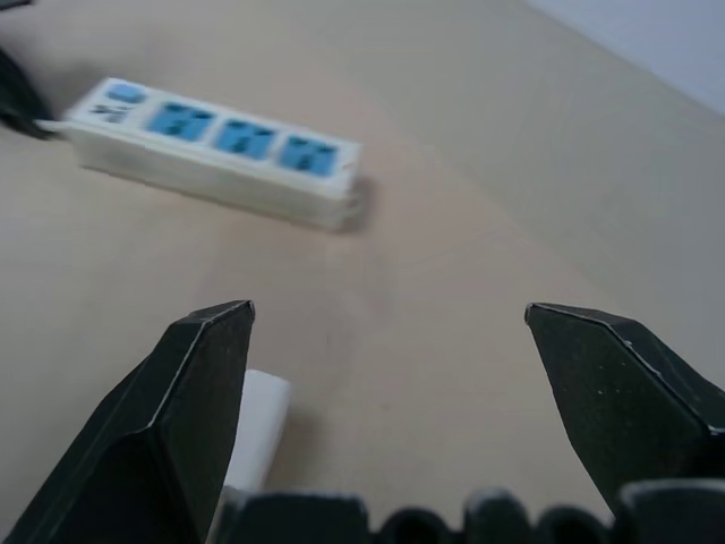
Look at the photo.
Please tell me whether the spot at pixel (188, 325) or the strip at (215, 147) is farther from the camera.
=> The strip at (215, 147), I'd say.
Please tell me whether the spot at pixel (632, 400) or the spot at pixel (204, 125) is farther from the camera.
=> The spot at pixel (204, 125), I'd say.
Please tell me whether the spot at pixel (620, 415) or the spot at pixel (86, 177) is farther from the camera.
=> The spot at pixel (86, 177), I'd say.
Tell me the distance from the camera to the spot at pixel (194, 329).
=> The depth is 0.07 meters.
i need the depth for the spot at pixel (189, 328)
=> Roughly 0.07 meters.
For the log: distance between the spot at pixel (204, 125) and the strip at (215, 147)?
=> Best guess: 0.02 meters.
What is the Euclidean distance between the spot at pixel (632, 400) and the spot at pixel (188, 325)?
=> The distance is about 0.07 meters.
